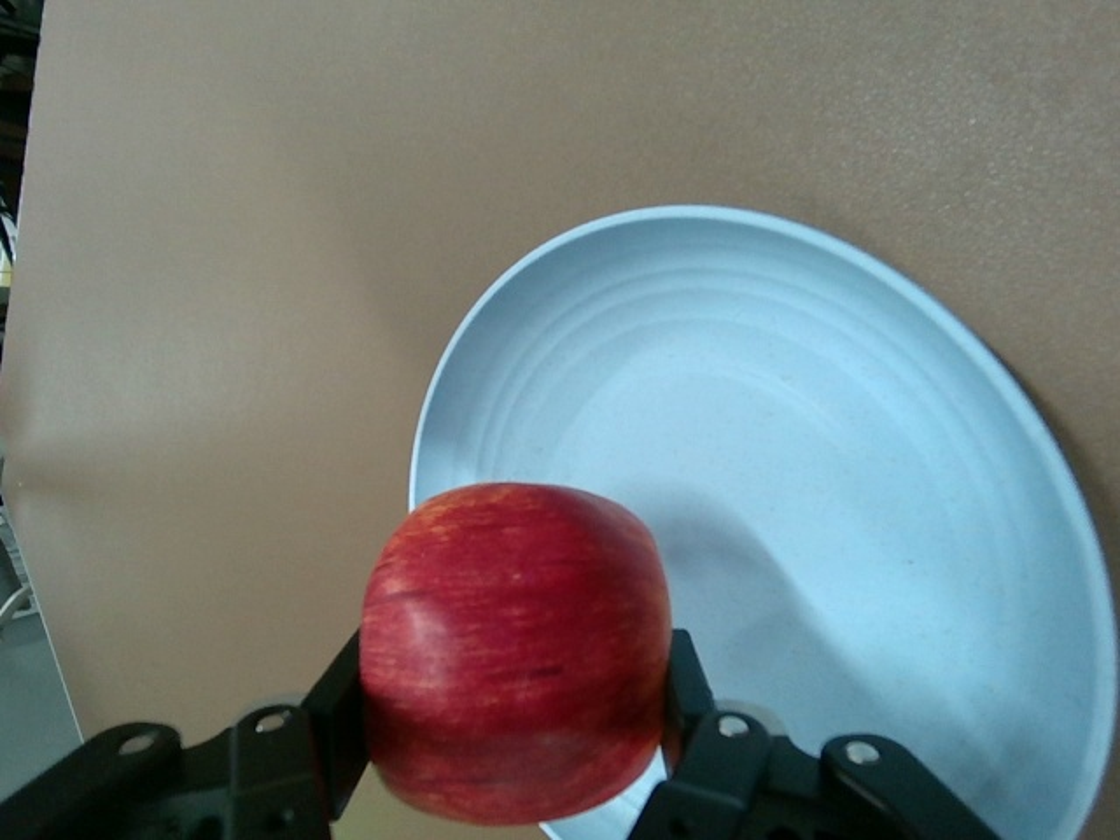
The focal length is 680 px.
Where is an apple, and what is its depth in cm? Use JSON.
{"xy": [518, 625], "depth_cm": 12.2}
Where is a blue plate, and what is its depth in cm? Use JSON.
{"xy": [858, 497], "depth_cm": 16.5}
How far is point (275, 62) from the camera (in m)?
0.318
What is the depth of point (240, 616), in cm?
40.7
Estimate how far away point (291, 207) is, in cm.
32.3
